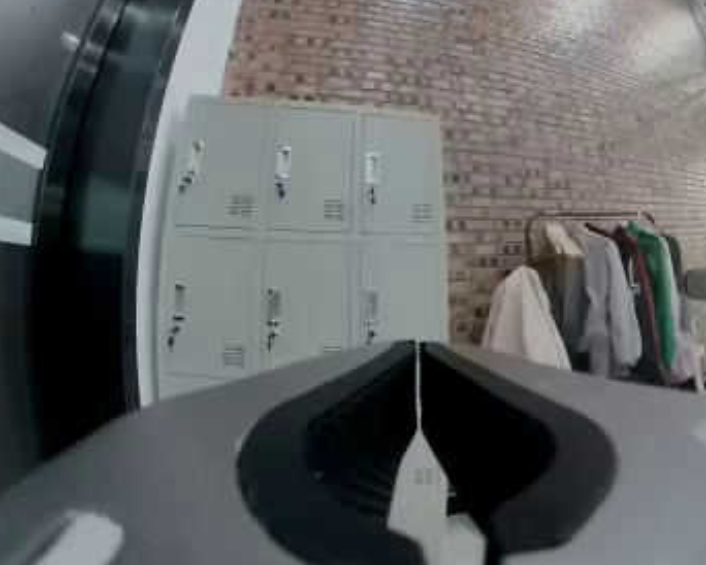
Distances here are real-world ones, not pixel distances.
point-to-point distance the point at (275,295)–the point at (502,95): 141 cm
farther object (the point at (558,219) | the point at (259,192)): the point at (558,219)
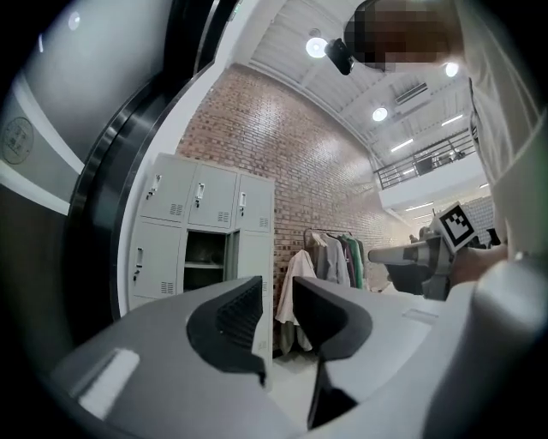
point-to-point distance the point at (306,207)–the point at (354,184): 146 cm
farther object (the point at (282,158) | the point at (199,141)): the point at (282,158)
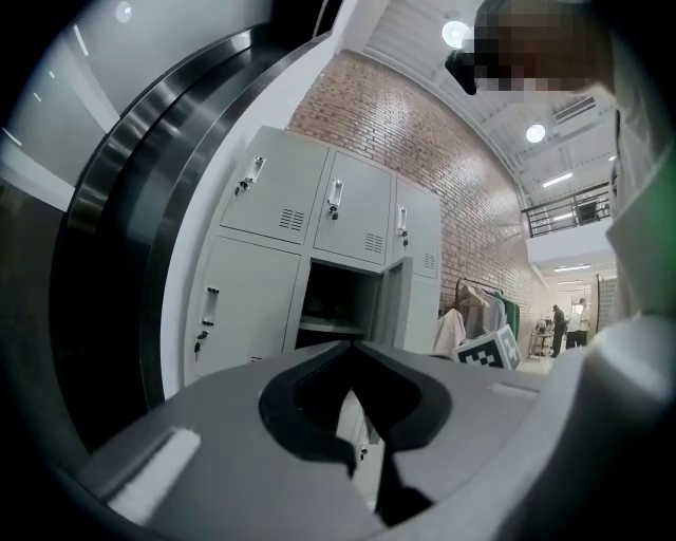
point-to-point distance the point at (203,297)–the point at (264,317): 18 cm
farther object (the point at (283,300) | the point at (385,215)): the point at (385,215)
